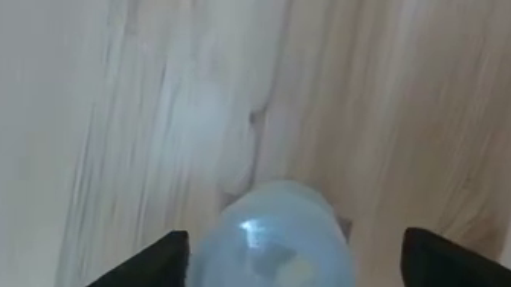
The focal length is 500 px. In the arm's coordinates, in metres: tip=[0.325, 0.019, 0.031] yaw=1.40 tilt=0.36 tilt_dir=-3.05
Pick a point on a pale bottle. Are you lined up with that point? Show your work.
Pale bottle: pixel (269, 275)
Spot straight below the gripper: (295, 253)
Offset right in the picture ≈ -0.004 m
Offset up in the picture ≈ -0.001 m
Picture right, in the arm's axes = (cos(yaw), sin(yaw)) = (cos(1.40), sin(1.40)) = (0.170, 0.985)
Picture up, in the arm's axes = (-sin(yaw), cos(yaw)) = (-0.985, 0.170)
Move = offset right × picture right + offset up × picture up = -0.004 × (0.170, 0.985) + (-0.001) × (-0.985, 0.170) = (0.000, -0.004) m
Target = tip + move = (0.325, 0.019) + (0.000, -0.004) = (0.325, 0.015) m
Distance to move = √(0.000² + (-0.004)²) = 0.004 m
Lined up (within 0.02 m)? 0.004 < 0.02, so yes
